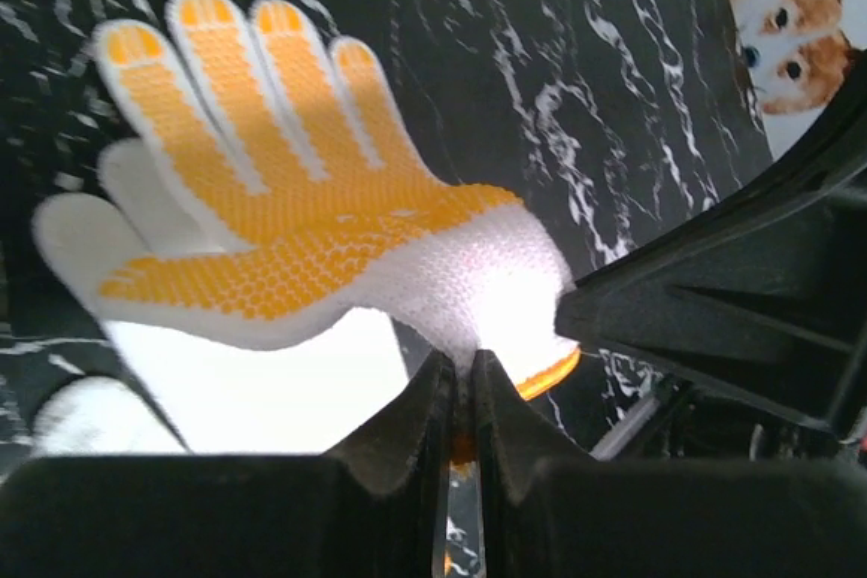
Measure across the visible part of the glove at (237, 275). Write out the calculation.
Physical size ≈ 14.9 cm
Edge pixels: (126, 362), (410, 140)
Apparent size = √((410 - 126)² + (362 - 140)²) = 360 px
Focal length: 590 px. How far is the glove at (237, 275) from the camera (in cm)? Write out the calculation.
Depth = focal length × physical size / apparent size = 590 × 14.9 / 360 = 24.4 cm
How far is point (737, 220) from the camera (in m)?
0.158
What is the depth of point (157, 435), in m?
0.221
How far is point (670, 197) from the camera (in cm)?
43.0
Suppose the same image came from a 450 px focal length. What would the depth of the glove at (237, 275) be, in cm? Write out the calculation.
Depth = focal length × physical size / apparent size = 450 × 14.9 / 360 = 18.6 cm
